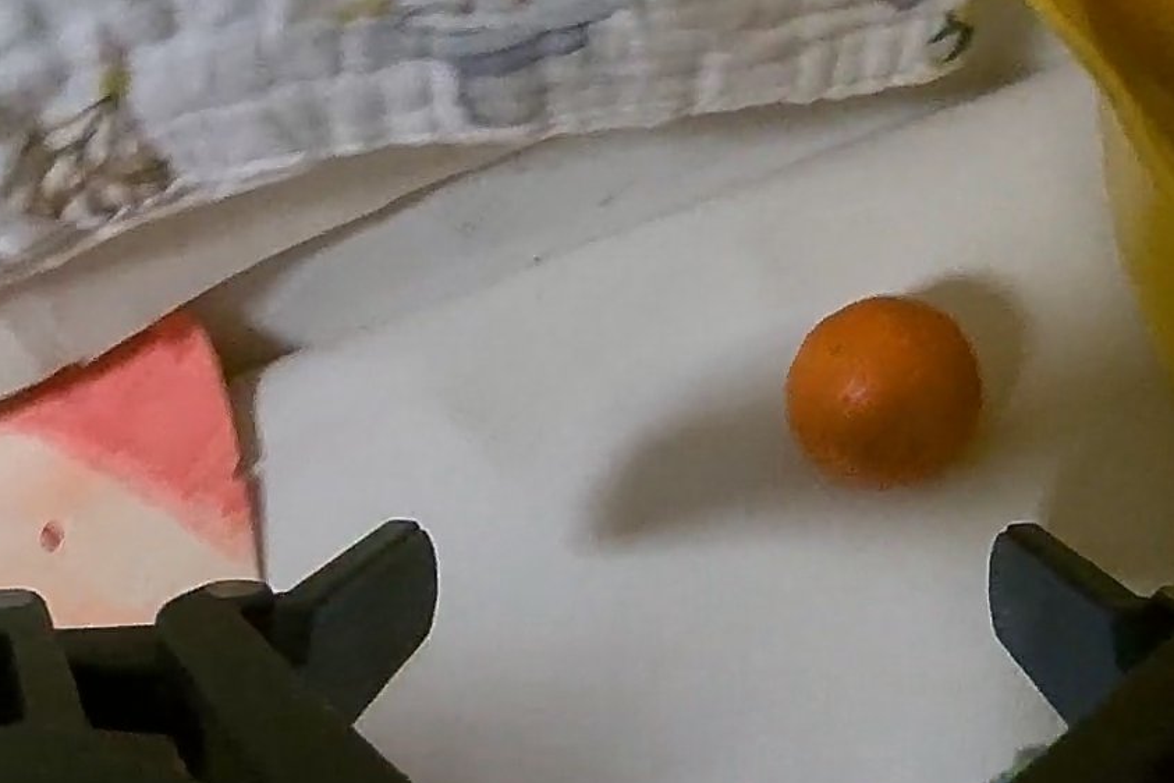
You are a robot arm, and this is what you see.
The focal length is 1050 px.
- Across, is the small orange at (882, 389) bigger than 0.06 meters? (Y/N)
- N
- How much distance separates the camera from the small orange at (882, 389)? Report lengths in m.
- around 0.173 meters
